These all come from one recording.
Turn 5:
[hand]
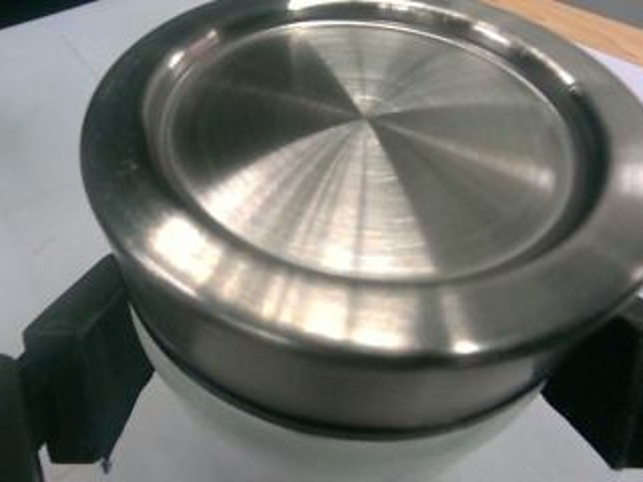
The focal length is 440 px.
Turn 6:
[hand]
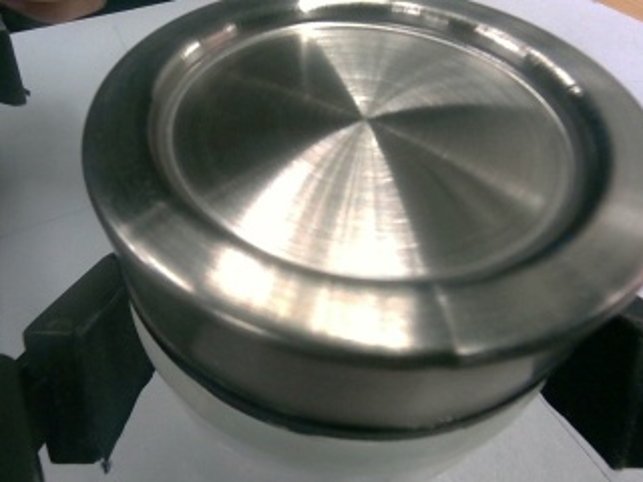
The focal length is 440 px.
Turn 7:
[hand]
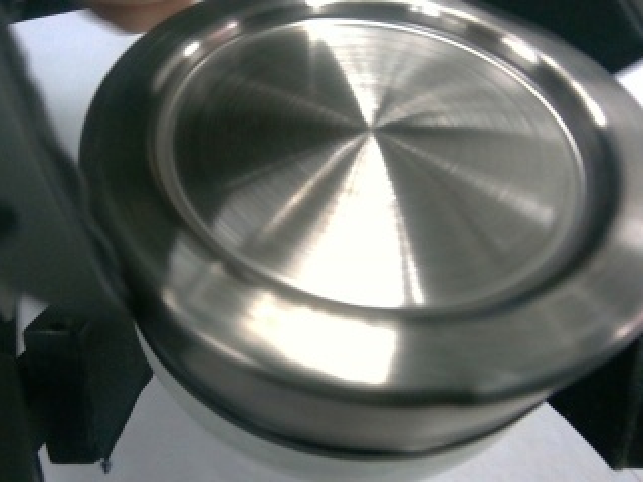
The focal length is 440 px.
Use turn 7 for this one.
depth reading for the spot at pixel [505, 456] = 15.9 cm
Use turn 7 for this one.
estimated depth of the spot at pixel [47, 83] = 31.2 cm
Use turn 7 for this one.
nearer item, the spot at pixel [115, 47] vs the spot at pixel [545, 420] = the spot at pixel [545, 420]
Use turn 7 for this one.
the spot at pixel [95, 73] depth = 32.1 cm
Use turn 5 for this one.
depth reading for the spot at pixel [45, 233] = 22.4 cm
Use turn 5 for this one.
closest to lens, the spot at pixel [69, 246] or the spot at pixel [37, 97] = the spot at pixel [69, 246]
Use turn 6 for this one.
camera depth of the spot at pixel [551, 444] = 16.7 cm
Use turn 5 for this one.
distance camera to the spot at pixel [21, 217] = 23.1 cm
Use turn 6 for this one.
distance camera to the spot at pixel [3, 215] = 24.1 cm
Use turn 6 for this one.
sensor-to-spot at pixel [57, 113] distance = 30.2 cm
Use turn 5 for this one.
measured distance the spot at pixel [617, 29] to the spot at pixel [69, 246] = 44.6 cm
